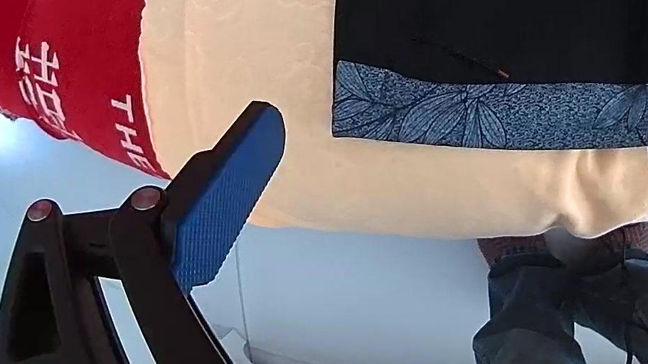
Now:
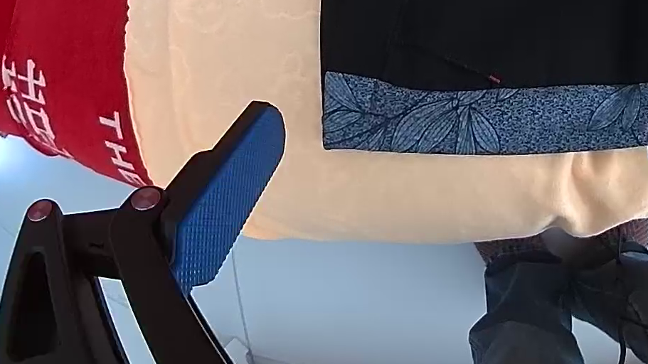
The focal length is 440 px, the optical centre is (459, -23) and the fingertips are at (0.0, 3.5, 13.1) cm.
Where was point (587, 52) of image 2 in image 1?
[593, 51]
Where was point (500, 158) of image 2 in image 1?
[505, 152]
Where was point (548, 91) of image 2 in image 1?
[555, 87]
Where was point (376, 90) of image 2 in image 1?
[386, 81]
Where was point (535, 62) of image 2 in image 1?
[541, 58]
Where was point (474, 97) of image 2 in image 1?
[483, 91]
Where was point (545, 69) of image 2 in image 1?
[553, 66]
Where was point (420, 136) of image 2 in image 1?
[427, 127]
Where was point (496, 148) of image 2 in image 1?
[502, 142]
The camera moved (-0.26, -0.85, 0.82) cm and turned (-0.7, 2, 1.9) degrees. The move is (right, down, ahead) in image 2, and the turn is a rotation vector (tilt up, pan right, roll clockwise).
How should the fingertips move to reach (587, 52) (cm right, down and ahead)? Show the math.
Same point in image 1: (593, 51)
Lens distortion: too large to triangulate
Depth ≈ 35.6 cm
Right of the camera ≈ 10.8 cm
Down from the camera ≈ 6.3 cm
From the fingertips = (right, down, depth) − fingertips = (10.8, 6.3, 35.6) − (0.0, 3.5, 13.1) = (10.8, 2.8, 22.5) cm
Would closing now pinch that exact spot? no
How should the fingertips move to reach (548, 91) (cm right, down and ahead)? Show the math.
Same point in image 1: (555, 87)
Lens distortion: too large to triangulate
Depth ≈ 35.1 cm
Right of the camera ≈ 7.3 cm
Down from the camera ≈ 9.4 cm
From the fingertips = (right, down, depth) − fingertips = (7.3, 9.4, 35.1) − (0.0, 3.5, 13.1) = (7.3, 5.9, 22.0) cm
Would closing now pinch that exact spot? no
